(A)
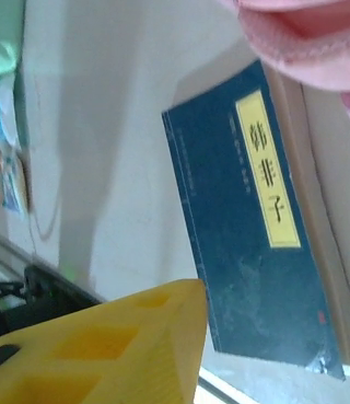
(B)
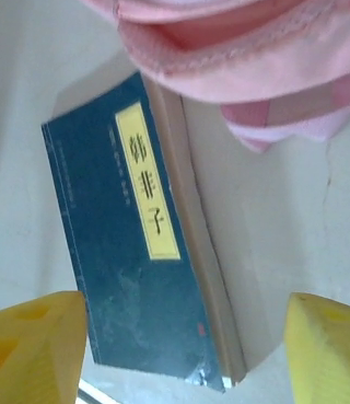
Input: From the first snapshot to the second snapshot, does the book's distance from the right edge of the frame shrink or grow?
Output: grow
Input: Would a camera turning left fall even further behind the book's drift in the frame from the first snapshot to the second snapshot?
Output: no
